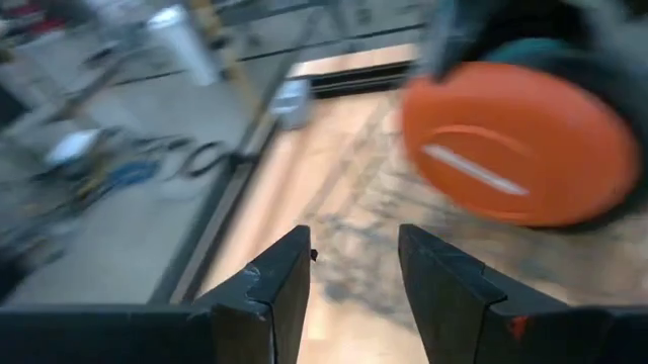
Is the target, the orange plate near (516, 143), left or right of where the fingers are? Right.
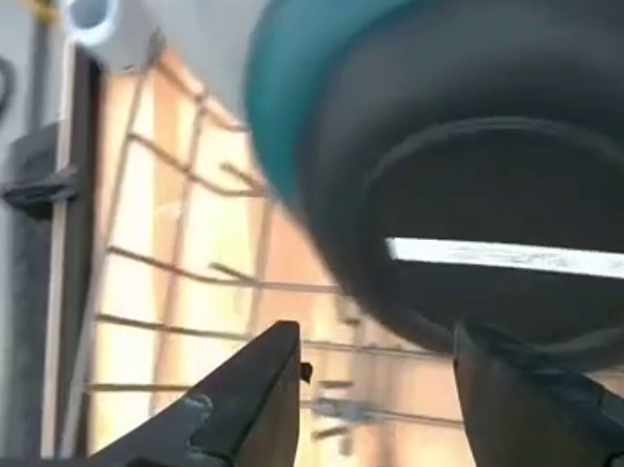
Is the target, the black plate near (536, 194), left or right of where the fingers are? Right.
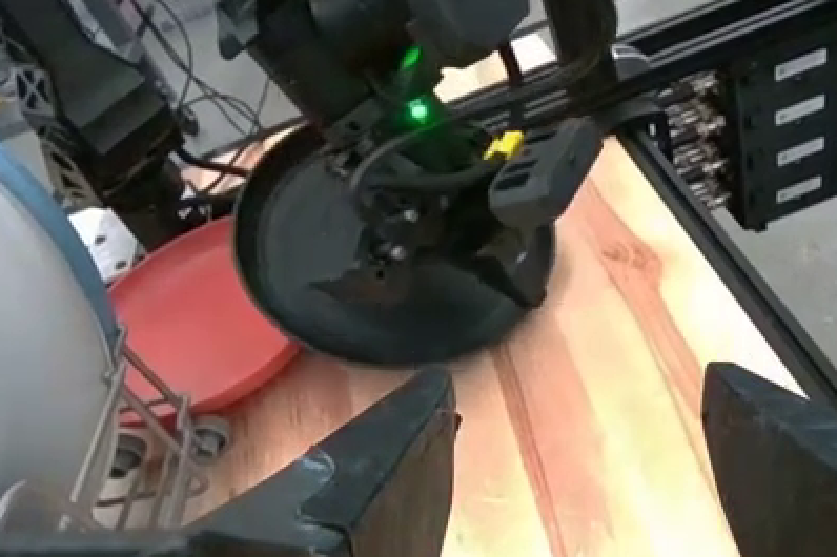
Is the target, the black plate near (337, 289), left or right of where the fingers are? Left.
